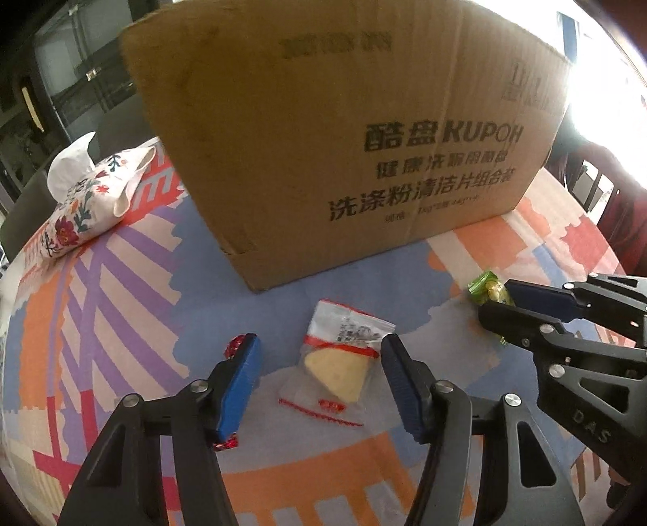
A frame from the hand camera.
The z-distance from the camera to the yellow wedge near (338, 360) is 11.5 cm.
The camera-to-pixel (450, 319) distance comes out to 12.9 cm.
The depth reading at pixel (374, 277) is 14.8 cm.
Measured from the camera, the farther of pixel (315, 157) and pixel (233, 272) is pixel (233, 272).
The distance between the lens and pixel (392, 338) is 10.7 cm.
